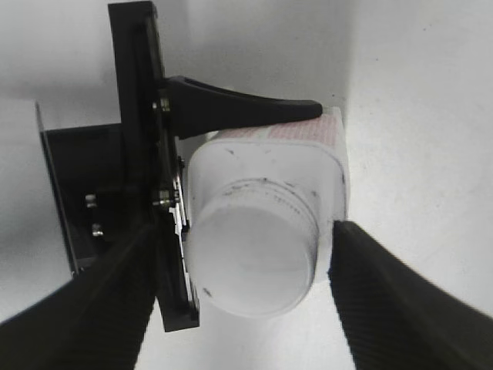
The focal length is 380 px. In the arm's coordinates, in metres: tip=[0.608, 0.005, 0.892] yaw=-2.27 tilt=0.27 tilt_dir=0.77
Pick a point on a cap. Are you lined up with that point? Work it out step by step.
Cap: at (250, 263)
Spot straight below the gripper: (244, 250)
Gap right in the picture ≈ 0.005 m
Gap up in the picture ≈ 0.005 m (measured in the arm's xy plane; from this camera angle, the point appears below the landing spot)
Picture right, in the arm's axes = (cos(yaw), sin(yaw)) = (cos(-2.27), sin(-2.27)) = (-0.644, -0.765)
Picture up, in the arm's axes = (-sin(yaw), cos(yaw)) = (0.765, -0.644)
Move = gap right × picture right + gap up × picture up = 0.005 × (-0.644, -0.765) + 0.005 × (0.765, -0.644) = (0.001, -0.007) m
New position = tip + move = (0.608, 0.005) + (0.001, -0.007) = (0.609, -0.002) m
Length of the move = √(0.001² + (-0.007)²) = 0.007 m
Lined up (within 0.02 m)? 0.007 < 0.02, so yes
